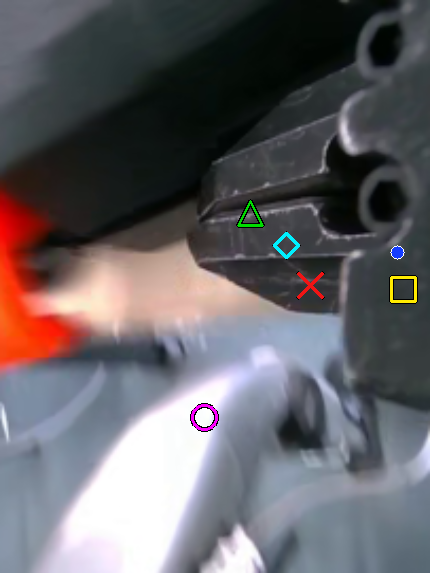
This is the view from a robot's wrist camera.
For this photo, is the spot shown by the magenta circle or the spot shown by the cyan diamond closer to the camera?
the spot shown by the cyan diamond

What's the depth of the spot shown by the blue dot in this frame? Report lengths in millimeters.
48 mm

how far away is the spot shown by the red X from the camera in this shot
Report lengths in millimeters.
65 mm

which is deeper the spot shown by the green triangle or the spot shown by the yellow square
the spot shown by the green triangle

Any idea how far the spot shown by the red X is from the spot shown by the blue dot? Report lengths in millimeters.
18 mm

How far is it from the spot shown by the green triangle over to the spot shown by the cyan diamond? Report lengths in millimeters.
8 mm

